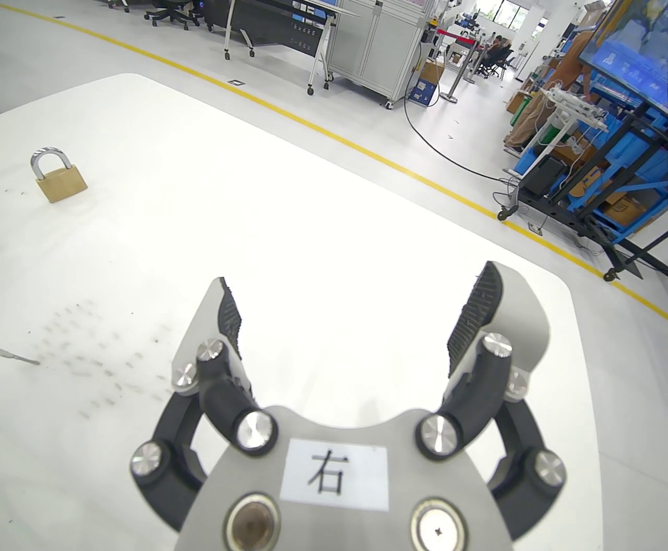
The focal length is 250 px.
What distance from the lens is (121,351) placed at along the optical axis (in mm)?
208

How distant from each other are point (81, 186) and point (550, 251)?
96.38 inches

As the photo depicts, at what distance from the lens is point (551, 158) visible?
175.3 centimetres

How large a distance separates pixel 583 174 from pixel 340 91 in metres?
2.46

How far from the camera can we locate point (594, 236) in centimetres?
185.2

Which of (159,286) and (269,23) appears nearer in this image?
(159,286)

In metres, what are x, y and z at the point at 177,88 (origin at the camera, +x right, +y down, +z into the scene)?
(-1.375, -1.445, 1.965)

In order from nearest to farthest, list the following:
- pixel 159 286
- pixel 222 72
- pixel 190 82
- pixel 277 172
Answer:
pixel 159 286 < pixel 277 172 < pixel 190 82 < pixel 222 72

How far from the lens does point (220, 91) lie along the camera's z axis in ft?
6.95

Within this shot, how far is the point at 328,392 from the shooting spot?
0.761ft

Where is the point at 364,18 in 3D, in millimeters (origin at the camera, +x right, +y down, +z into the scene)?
(247, -2513, 2457)

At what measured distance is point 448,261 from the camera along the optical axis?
0.39 metres

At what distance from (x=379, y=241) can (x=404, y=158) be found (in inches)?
80.98

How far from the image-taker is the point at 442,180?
209.8 cm

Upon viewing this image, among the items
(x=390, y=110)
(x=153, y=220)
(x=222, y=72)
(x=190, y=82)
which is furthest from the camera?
(x=390, y=110)

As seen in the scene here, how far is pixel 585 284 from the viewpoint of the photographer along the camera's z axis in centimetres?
168.7

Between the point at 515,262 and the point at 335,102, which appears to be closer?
the point at 515,262

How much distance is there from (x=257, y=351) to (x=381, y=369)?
0.13 m

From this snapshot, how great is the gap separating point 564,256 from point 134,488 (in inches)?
98.61

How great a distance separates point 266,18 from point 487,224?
2.97 meters

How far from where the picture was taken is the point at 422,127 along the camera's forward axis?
2754 mm

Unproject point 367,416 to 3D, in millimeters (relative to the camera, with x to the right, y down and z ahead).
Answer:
(26, 146, 228)
